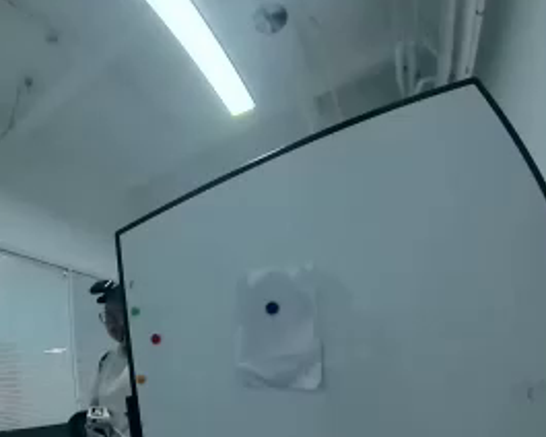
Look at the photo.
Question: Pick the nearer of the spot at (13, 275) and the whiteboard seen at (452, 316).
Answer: whiteboard seen at (452, 316)

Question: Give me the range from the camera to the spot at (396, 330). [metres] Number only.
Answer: 0.646

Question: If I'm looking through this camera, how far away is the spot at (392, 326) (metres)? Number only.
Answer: 0.652

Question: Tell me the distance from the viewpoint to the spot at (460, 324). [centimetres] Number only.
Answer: 61.5

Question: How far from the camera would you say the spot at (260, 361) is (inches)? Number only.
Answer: 27.5

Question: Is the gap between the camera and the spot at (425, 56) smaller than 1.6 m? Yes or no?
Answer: no

